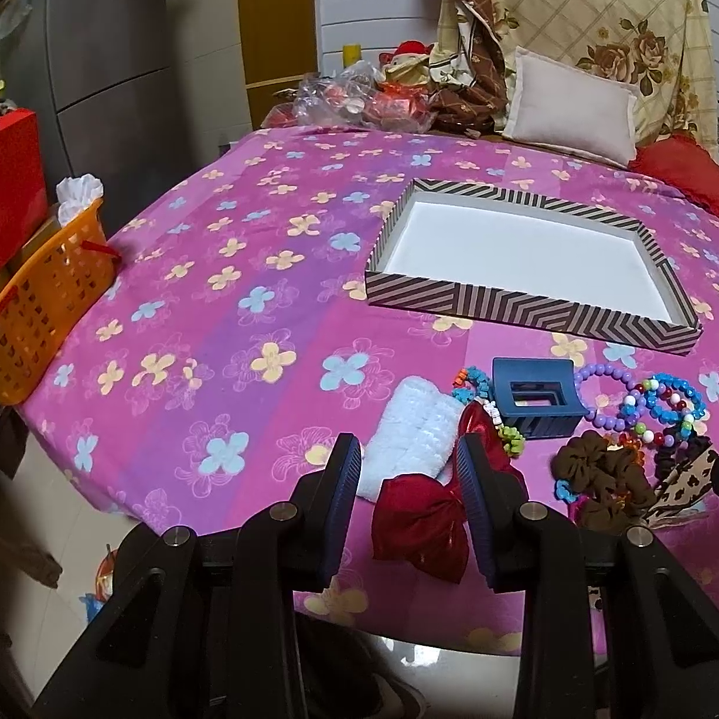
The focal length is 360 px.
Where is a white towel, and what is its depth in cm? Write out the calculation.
Pixel: (417, 432)
Endpoints: (376, 430), (445, 464)
Apparent size = √((445 − 376)² + (464 − 430)²) = 77 px
Actual size ≈ 4.5 cm
Distance = focal length × actual size ÷ apparent size = 360 × 4.5 ÷ 77 = 21.0 cm
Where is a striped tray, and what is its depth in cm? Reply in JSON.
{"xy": [417, 294], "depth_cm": 30.7}
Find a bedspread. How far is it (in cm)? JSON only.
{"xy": [212, 378], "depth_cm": 27.2}
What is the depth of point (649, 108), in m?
0.77
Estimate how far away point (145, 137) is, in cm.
85.3
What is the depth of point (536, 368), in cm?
24.3
